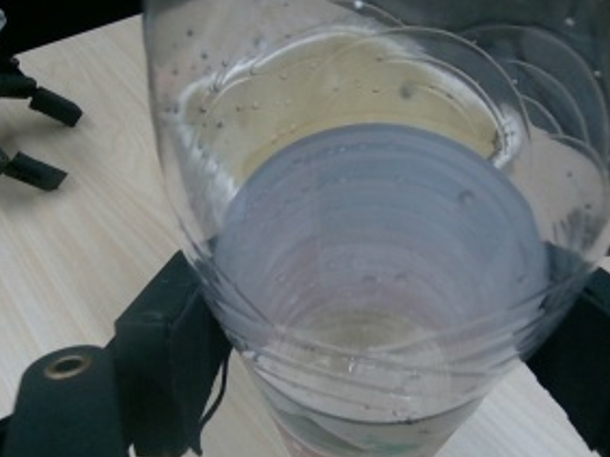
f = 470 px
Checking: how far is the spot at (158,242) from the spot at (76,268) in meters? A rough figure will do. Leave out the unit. 0.06
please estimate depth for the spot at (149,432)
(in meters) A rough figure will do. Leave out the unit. 0.07
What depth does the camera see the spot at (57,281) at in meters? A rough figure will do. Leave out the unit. 0.36
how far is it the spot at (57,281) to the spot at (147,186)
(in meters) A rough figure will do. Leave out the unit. 0.11
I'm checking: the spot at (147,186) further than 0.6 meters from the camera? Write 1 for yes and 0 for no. 0
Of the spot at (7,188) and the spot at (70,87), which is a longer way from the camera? spot at (70,87)
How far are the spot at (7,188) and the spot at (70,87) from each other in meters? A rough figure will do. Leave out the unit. 0.14
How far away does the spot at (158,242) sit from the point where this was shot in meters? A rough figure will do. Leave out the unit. 0.38
